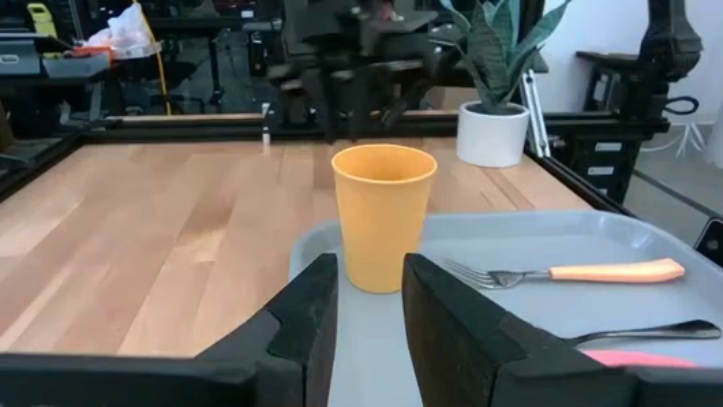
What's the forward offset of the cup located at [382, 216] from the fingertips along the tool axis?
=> Roughly 9in.
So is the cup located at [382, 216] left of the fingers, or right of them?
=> Right.
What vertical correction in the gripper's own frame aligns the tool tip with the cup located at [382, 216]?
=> Down by 3in.
